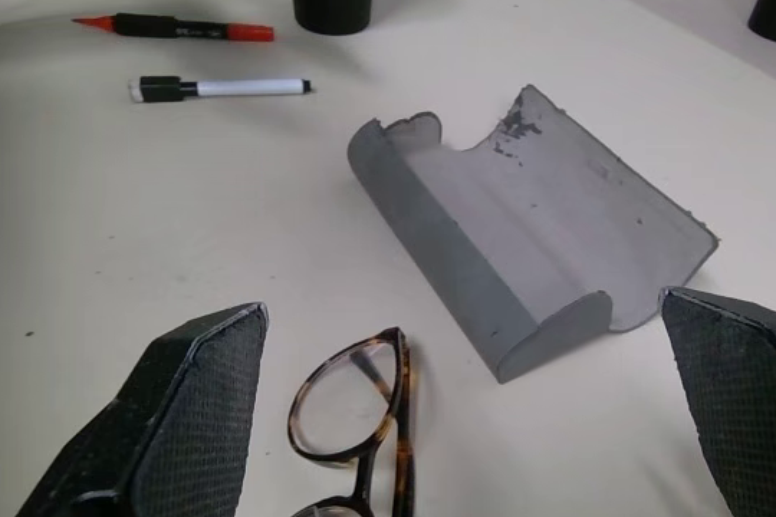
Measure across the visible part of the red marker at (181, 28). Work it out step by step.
Actual span ≈ 14.9 cm
Opposite edges: (72, 21), (273, 34)
Apparent span = √((273 − 72)² + (34 − 21)²) = 201 px
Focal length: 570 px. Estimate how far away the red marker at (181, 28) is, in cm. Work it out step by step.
Distance = focal length × actual span / apparent span = 570 × 14.9 / 201 = 42.3 cm
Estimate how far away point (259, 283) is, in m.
0.259
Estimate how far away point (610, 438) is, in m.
0.219
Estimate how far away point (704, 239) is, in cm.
27.0
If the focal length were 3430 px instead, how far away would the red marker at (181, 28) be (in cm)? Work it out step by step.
Distance = focal length × actual span / apparent span = 3430 × 14.9 / 201 = 254.3 cm
